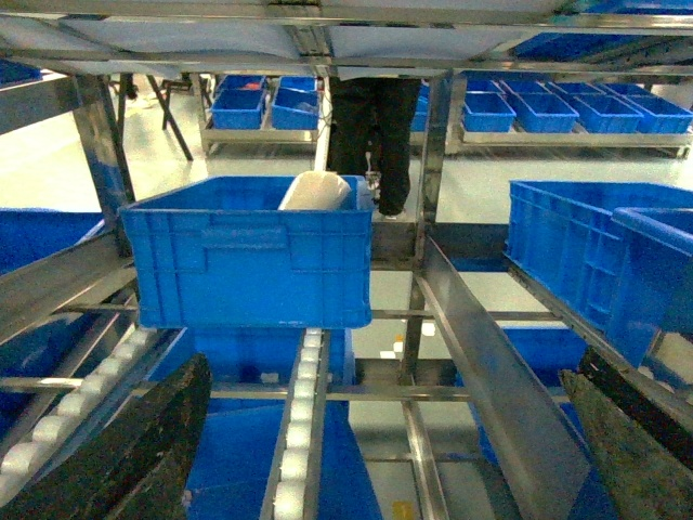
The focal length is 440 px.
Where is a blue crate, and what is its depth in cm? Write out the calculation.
Pixel: (224, 260)
Opposite edges: (134, 252), (369, 252)
Apparent span = 369 - 134 = 235 px
Actual span: about 29.7 cm
Depth = focal length * actual span / apparent span = 440 * 29.7 / 235 = 55.6 cm
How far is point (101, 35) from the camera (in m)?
0.46
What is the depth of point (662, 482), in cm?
7.7
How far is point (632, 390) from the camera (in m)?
0.08
